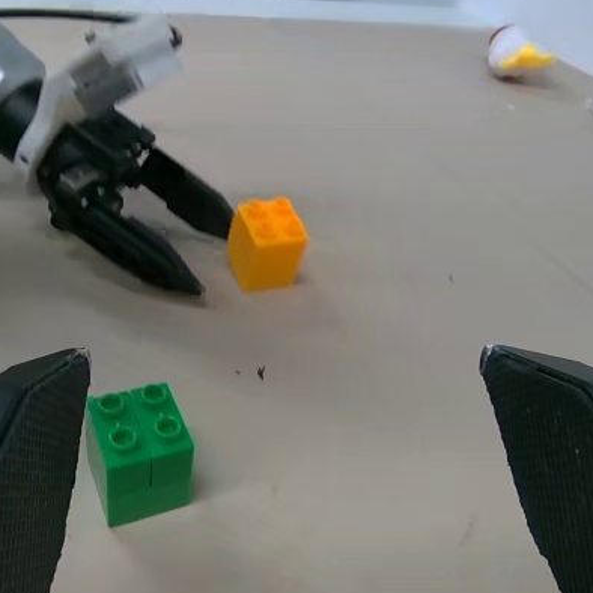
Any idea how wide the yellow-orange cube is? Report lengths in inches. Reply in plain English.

From the image, the width of the yellow-orange cube is estimated at 1.7 inches.

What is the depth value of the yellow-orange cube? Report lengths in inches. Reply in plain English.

From the lens, the yellow-orange cube is about 11.9 inches away.

